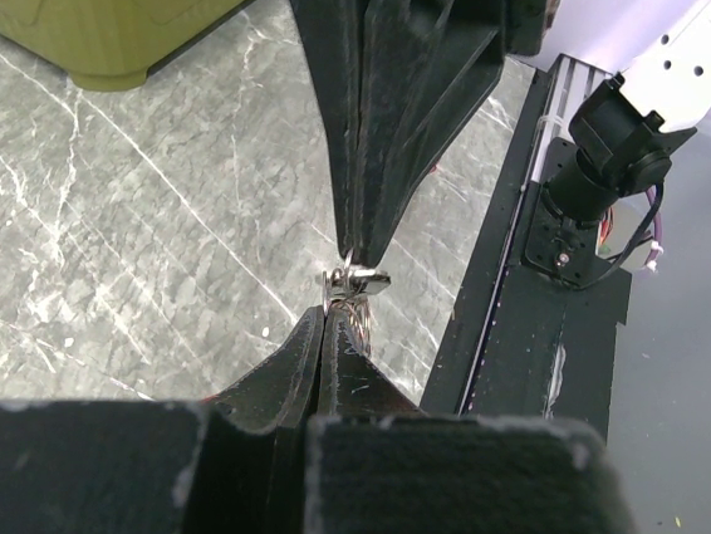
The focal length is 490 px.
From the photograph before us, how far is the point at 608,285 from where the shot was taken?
0.486 metres

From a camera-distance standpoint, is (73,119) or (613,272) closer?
(73,119)

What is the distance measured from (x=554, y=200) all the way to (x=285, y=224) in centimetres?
28.0

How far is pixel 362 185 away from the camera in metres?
0.136

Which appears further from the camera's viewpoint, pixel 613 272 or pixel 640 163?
pixel 613 272

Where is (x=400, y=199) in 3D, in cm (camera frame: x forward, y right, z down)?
(15.0, 1.4, -2.1)

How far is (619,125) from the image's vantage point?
16.17 inches

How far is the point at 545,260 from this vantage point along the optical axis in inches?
18.82

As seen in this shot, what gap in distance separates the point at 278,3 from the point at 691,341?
23.85 inches

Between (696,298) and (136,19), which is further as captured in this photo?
(696,298)

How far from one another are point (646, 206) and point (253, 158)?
0.444 m

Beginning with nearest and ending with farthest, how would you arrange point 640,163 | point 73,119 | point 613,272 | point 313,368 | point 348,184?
point 313,368, point 348,184, point 640,163, point 73,119, point 613,272

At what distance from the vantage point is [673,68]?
372 mm

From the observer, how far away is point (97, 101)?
1.557ft

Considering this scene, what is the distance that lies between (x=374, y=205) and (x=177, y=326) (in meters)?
0.284

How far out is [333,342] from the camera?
11.4 cm

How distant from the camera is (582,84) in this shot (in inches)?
26.27

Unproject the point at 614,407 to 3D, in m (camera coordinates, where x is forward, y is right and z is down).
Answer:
(0.417, 0.220, 0.119)

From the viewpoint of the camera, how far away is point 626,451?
39.9 centimetres

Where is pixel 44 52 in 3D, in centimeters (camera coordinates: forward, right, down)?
(44.9, -29.1, -20.1)

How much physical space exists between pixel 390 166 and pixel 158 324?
0.980 feet

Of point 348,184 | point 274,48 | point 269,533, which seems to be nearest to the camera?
point 269,533

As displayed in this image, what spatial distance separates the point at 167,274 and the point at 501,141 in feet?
1.305
